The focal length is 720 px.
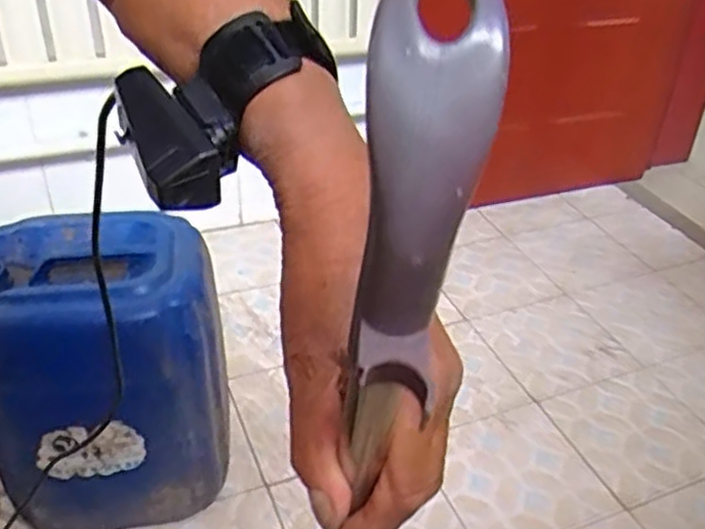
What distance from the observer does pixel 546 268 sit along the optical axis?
1604 millimetres

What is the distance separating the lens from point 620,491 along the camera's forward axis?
1.123 meters

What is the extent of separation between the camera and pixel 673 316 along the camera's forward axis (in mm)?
1498

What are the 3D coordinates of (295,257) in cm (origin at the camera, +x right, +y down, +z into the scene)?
(-2.3, -0.3, 29.6)

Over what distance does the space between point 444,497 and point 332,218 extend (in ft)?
3.020

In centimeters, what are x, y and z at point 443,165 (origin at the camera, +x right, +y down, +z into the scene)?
(2.1, -2.3, 16.5)

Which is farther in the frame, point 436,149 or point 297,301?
point 297,301

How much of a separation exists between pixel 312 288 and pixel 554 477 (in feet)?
3.198

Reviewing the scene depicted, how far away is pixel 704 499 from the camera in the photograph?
1.110 metres

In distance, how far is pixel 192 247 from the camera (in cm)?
95.2

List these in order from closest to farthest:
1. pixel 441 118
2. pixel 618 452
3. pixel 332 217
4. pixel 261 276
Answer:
1. pixel 441 118
2. pixel 332 217
3. pixel 618 452
4. pixel 261 276

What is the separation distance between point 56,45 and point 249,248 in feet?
1.944

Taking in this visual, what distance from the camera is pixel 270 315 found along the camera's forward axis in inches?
58.58

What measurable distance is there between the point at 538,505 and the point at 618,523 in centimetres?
12.0

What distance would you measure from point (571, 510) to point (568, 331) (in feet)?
1.446

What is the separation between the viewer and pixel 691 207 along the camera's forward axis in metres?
1.894

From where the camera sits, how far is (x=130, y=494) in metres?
0.979

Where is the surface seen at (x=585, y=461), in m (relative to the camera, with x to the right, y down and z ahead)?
(0.387, 0.327, 1.177)

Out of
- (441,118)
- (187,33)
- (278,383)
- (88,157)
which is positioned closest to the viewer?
(441,118)

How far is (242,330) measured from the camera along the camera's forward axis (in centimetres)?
143.3

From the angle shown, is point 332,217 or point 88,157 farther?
point 88,157

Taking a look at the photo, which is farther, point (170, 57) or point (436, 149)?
point (170, 57)

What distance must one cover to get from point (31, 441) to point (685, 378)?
1.097 m
